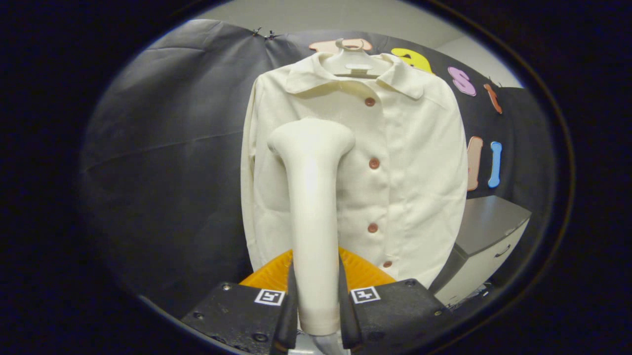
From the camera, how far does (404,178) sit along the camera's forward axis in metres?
0.205

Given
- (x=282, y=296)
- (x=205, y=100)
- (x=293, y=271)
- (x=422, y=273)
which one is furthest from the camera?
(x=205, y=100)

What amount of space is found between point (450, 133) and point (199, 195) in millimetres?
524

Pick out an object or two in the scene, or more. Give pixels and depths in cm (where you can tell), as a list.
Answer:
- white hanger [354,63]
- cream garment steamer [312,197]
- cream buttoned shirt [410,162]: 20.2 cm

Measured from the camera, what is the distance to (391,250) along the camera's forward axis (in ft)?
0.700

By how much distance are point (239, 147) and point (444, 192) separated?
0.473 m

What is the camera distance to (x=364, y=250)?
0.715ft

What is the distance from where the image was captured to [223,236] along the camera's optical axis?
13.54 inches

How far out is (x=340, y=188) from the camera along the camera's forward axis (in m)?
0.221

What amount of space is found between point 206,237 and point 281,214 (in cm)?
25.6

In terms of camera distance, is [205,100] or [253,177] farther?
[205,100]

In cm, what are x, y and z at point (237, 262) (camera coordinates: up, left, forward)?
(-25.5, 23.3, 36.2)

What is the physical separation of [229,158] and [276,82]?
0.258 metres

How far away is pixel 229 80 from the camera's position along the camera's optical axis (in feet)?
1.109

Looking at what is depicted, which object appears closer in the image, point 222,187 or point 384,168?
point 384,168

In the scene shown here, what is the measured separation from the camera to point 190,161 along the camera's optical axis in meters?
0.288

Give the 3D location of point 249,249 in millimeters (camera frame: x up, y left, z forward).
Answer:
(-155, 146, 285)

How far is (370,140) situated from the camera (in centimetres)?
20.7
